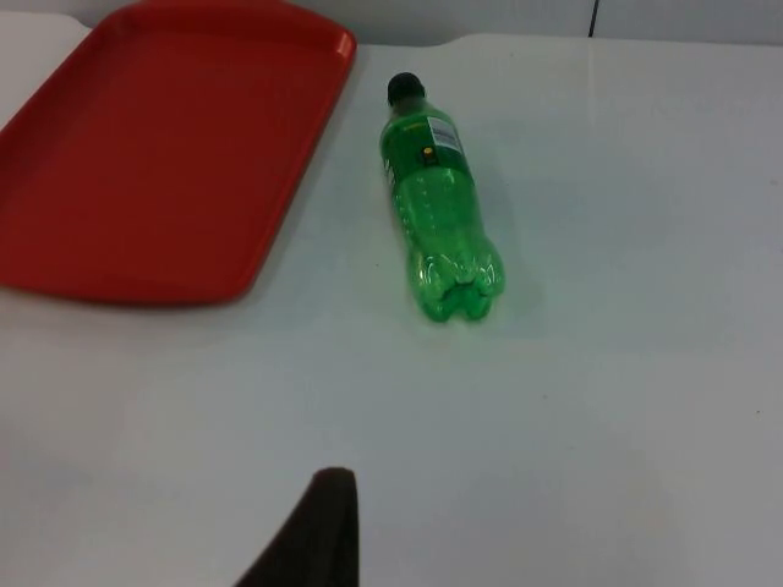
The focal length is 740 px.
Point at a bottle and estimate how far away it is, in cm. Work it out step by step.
Location: (455, 265)
Opposite edges: (396, 211), (473, 184)
Size in pixels = √((473 - 396)² + (211 - 184)²) = 82 px
Physical size ≈ 5.6 cm
Depth = focal length · physical size / size in pixels = 740 · 5.6 / 82 = 50.5 cm
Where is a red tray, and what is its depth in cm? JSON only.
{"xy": [153, 162], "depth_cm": 60.5}
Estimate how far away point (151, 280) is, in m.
0.522
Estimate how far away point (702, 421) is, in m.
0.442
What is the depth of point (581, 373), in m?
0.466
